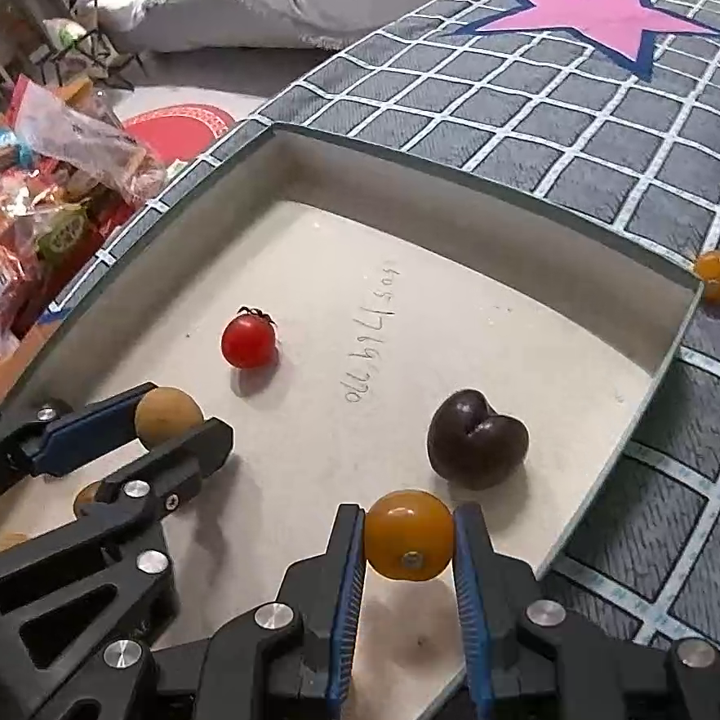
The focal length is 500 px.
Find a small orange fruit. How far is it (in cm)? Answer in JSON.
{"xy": [406, 527], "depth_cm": 11.0}
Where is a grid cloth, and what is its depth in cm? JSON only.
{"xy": [719, 513], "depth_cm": 13.1}
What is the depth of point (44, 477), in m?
0.19
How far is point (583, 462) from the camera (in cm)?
14.7
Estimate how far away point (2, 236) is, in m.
0.46
